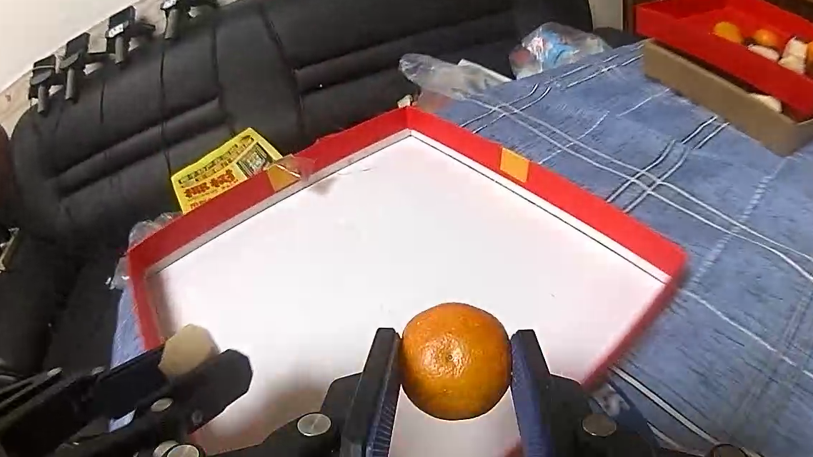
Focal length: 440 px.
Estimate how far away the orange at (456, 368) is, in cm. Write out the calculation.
Physical size ~ 3.1 cm
Edges: (456, 303), (456, 419)
Size in pixels = 419 - 303 = 116 px
Distance = focal length * physical size / size in pixels = 440 * 3.1 / 116 = 11.8 cm
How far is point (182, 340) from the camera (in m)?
0.149
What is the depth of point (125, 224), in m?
0.961
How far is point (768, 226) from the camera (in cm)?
25.5
